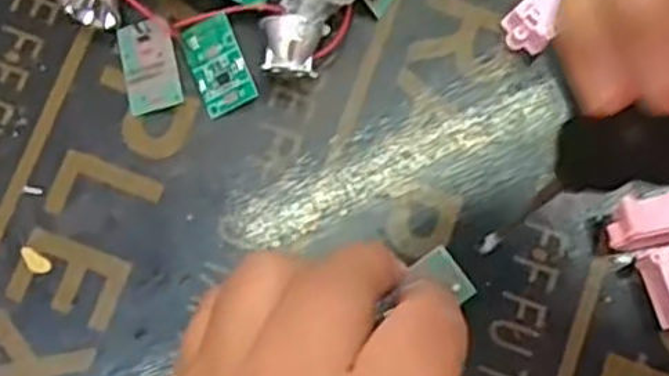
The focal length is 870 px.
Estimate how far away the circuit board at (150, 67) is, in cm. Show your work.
Opposite edges: (141, 20), (157, 111)
True span ≈ 3.3 cm
Apparent span = √((157 - 141)² + (111 - 20)²) = 92 px
Distance from the camera = focal length × true span / apparent span = 870 × 3.3 / 92 = 31.2 cm
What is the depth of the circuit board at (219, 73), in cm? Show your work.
Opposite edges: (200, 22), (235, 110)
True span ≈ 3.3 cm
Apparent span = √((235 - 200)² + (110 - 22)²) = 95 px
Distance from the camera = focal length × true span / apparent span = 870 × 3.3 / 95 = 30.2 cm
